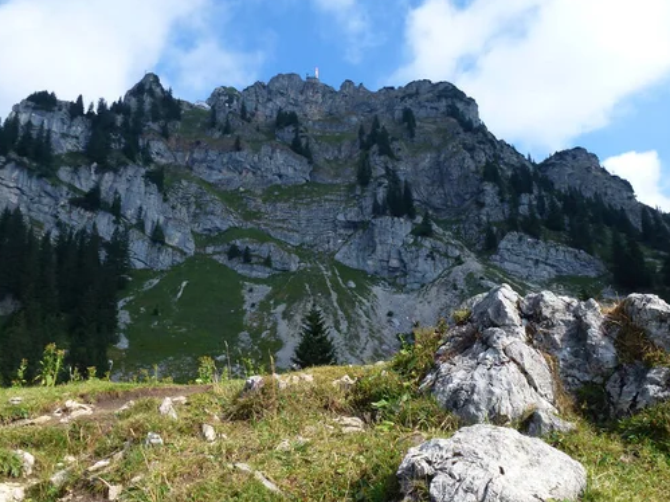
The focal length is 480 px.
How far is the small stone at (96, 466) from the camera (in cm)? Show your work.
Edges: (86, 470), (110, 460)
True span ~ 39.0 cm
Span in the image = sqrt((110 - 86)**2 + (470 - 460)**2) = 26 px
Distance from the camera = focal length * true span / span in the image = 480 * 39.0 / 26 = 720.0 cm
